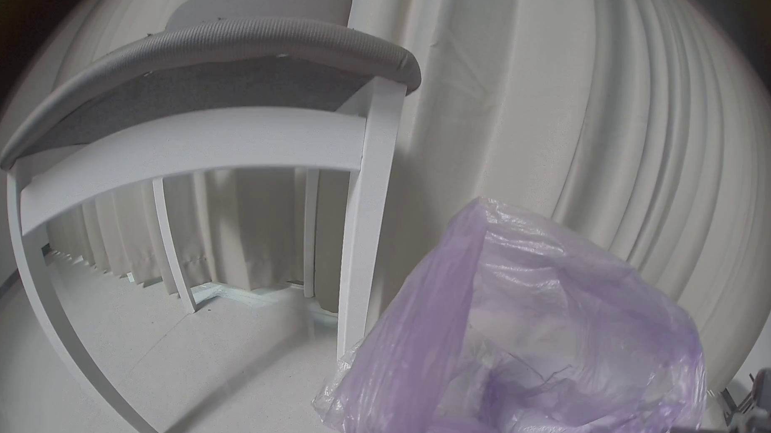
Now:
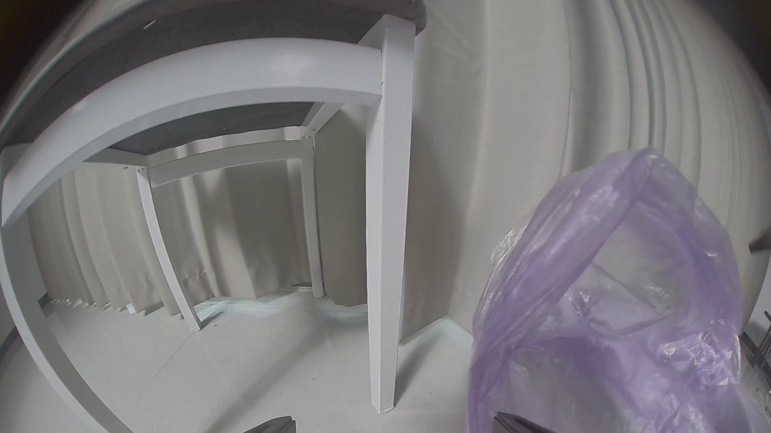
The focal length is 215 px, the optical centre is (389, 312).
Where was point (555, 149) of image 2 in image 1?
[548, 203]
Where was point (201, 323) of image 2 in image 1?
[196, 305]
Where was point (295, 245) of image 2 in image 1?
[292, 246]
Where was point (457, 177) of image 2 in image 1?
[450, 212]
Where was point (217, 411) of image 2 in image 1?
[203, 391]
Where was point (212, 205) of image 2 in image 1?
[219, 197]
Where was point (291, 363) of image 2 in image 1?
[274, 358]
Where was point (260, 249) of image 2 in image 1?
[259, 246]
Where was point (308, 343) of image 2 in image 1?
[291, 342]
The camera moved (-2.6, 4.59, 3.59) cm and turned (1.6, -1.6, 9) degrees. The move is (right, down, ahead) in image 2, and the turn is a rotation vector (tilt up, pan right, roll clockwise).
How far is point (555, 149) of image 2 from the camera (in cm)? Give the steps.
Same point in image 1: (548, 203)
Lens distortion: too large to triangulate
Depth ≈ 21.3 cm
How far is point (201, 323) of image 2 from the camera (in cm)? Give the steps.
Same point in image 1: (196, 305)
Lens distortion: too large to triangulate
Depth ≈ 43.4 cm
